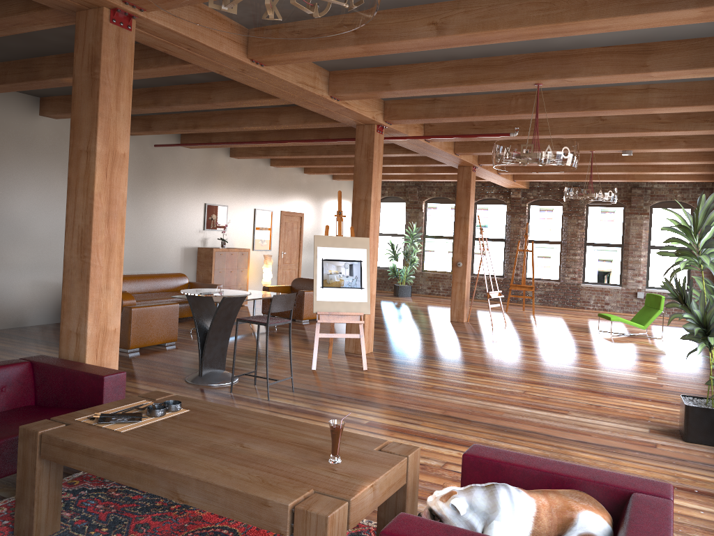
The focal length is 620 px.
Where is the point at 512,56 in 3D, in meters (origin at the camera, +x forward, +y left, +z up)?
(5.94, -1.50, 1.75)

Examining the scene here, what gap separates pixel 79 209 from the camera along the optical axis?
14.4 feet

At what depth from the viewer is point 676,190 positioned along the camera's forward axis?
14769mm

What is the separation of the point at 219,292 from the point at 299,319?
4.77 m

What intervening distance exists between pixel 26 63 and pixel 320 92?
3388mm

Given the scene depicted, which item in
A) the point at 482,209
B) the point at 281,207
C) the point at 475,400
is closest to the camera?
the point at 475,400

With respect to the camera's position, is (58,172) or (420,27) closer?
(420,27)

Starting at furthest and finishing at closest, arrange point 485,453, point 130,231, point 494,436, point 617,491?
point 130,231
point 494,436
point 485,453
point 617,491

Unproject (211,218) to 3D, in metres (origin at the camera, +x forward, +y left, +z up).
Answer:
(12.61, 2.97, 0.42)

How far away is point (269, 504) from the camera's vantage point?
91.8 inches

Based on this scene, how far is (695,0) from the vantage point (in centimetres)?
394

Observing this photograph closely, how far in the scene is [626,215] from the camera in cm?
1530

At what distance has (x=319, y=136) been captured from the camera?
33.9ft

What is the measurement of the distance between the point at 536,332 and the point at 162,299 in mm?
6609

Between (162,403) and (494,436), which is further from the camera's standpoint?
(494,436)

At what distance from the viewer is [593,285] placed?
51.2 ft

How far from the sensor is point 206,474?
254 cm

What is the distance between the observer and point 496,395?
6.40 meters

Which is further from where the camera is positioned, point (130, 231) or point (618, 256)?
point (618, 256)

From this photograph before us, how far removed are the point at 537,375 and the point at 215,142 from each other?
643cm

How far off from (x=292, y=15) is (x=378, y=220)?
20.0ft

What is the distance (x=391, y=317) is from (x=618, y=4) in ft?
29.0

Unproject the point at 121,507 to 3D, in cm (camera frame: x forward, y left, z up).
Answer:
(337, 128, -146)
